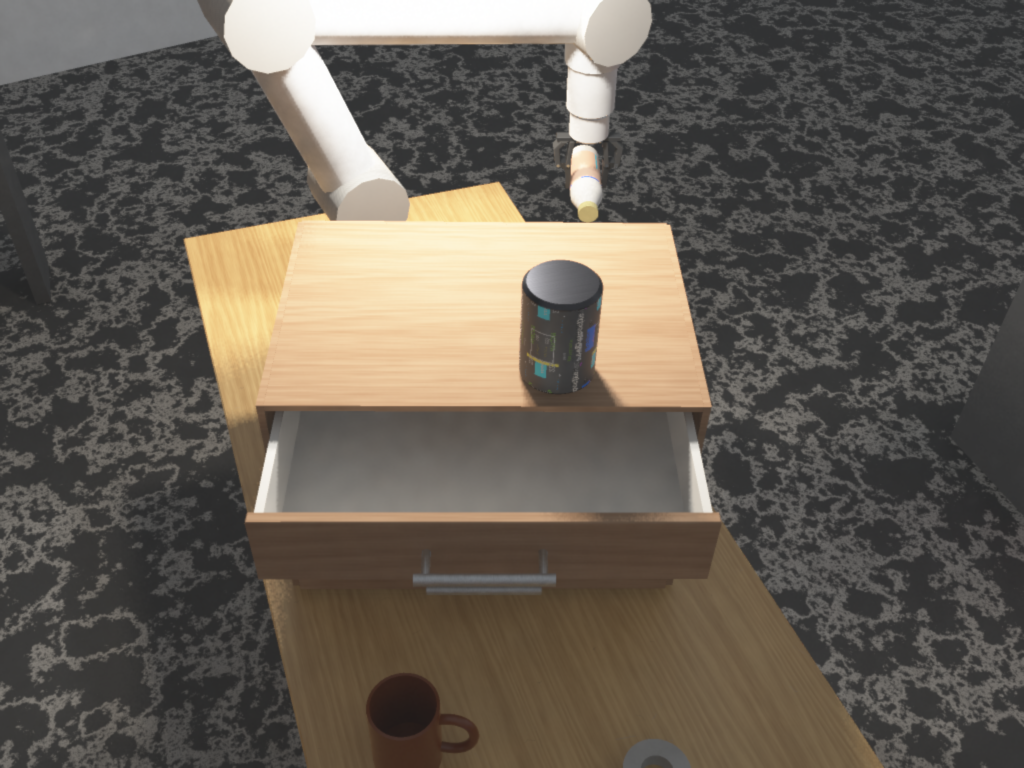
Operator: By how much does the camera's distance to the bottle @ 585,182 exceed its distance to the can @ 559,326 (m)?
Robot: about 0.64 m
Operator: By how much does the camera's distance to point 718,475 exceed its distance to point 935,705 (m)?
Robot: about 0.38 m
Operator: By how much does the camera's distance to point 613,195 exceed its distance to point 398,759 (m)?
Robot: about 1.99 m
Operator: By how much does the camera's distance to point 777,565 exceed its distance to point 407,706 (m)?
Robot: about 0.98 m
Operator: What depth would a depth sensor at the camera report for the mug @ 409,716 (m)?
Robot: about 1.02 m
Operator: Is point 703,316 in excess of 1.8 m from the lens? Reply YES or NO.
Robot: YES
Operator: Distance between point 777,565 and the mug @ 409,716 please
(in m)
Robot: about 1.15 m
